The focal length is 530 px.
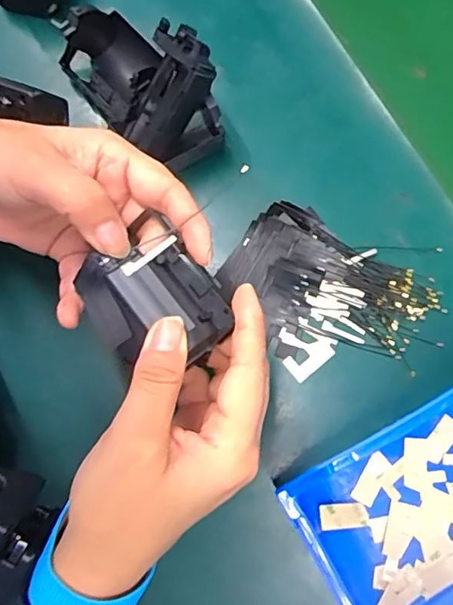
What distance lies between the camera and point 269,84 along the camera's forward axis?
1.266 ft

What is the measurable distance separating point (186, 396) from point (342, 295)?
12.4 cm

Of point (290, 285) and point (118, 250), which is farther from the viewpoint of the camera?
point (290, 285)

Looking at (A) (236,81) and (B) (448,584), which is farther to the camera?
(A) (236,81)

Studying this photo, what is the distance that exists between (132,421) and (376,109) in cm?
28.0

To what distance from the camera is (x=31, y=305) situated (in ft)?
1.205

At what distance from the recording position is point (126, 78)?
0.380 metres

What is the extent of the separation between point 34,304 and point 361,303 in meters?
0.216

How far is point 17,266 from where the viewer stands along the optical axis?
1.212ft

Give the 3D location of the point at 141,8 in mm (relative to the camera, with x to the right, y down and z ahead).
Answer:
(-65, -230, 422)

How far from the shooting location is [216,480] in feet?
0.660

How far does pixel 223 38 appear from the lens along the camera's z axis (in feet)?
1.313

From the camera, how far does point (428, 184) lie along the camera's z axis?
1.139ft

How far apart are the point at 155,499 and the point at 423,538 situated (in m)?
0.176

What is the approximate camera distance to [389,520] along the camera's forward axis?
29.7 cm

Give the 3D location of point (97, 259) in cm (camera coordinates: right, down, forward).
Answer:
(-5.7, -1.9, 24.4)

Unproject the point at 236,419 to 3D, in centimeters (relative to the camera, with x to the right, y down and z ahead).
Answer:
(0.5, 4.7, 21.2)

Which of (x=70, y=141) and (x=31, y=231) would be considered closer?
(x=70, y=141)

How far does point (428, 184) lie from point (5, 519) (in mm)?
309

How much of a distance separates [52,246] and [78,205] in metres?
0.062

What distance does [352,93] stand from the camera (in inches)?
14.60

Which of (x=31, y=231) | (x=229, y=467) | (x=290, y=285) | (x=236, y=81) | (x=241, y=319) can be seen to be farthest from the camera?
(x=236, y=81)

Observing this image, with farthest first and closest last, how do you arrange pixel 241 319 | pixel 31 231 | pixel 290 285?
pixel 290 285
pixel 31 231
pixel 241 319
